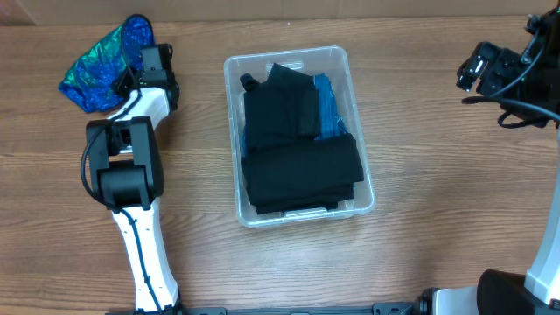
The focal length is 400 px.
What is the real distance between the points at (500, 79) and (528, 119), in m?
0.072
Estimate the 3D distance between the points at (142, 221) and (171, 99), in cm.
28.7
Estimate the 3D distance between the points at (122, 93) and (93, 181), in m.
0.367
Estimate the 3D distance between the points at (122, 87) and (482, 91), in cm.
72.5
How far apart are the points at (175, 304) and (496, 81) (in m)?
0.606
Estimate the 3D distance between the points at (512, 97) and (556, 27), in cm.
9.9
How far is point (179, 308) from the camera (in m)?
0.699
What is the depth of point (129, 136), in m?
0.623
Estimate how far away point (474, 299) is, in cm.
54.4
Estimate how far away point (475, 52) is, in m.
0.546
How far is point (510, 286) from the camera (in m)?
0.426
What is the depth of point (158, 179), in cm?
62.1
